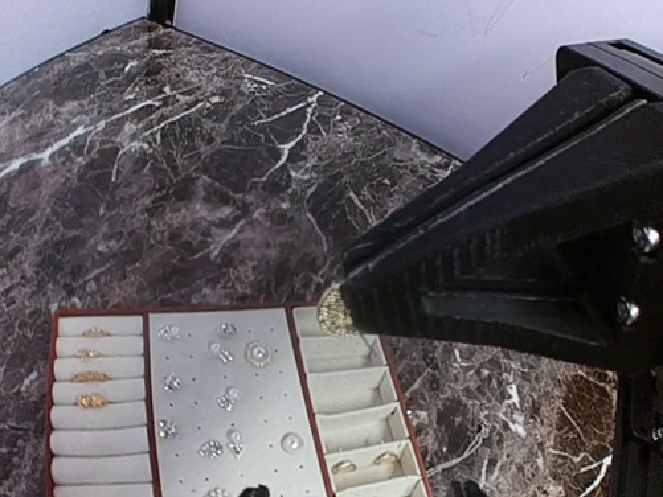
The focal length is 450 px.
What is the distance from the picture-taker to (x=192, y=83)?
1.540 feet

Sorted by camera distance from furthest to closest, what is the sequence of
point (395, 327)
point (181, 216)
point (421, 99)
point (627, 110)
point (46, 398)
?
point (421, 99) → point (181, 216) → point (46, 398) → point (395, 327) → point (627, 110)

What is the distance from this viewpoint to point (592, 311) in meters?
0.095

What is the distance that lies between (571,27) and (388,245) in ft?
1.526

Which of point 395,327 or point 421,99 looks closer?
point 395,327

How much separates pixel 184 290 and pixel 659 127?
294 millimetres

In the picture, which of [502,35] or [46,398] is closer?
[46,398]

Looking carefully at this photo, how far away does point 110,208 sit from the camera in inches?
13.12

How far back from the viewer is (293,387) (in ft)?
0.841

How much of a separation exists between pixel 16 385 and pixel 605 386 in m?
0.458

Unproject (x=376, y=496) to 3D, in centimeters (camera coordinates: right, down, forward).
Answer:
(2.4, 13.9, 22.7)

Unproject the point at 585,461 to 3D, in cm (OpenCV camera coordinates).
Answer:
(19.8, 16.6, 28.8)

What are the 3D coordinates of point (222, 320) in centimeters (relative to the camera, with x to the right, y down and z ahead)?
(-6.7, 4.4, 27.4)

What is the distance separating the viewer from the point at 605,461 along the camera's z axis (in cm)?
29.1

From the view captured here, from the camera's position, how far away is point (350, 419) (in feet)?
0.835

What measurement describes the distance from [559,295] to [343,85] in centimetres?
53.7

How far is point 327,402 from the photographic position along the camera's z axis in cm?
25.9

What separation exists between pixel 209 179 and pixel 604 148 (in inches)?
13.70

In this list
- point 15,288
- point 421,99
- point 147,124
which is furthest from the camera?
point 421,99

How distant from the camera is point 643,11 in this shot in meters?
0.354

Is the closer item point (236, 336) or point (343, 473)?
point (343, 473)

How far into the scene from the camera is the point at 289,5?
544mm

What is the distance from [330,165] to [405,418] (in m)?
0.253
